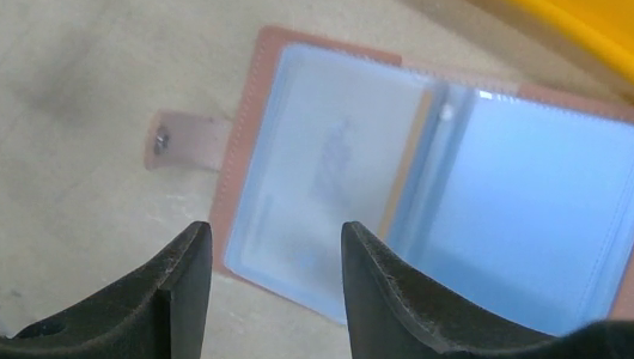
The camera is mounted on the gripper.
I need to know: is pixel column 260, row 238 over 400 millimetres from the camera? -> No.
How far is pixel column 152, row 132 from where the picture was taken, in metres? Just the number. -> 0.228
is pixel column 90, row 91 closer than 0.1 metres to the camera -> No.
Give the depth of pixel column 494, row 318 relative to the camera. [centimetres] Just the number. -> 8.3
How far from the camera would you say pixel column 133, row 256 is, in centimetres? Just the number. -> 23.3
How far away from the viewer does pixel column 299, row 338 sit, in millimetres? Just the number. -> 213
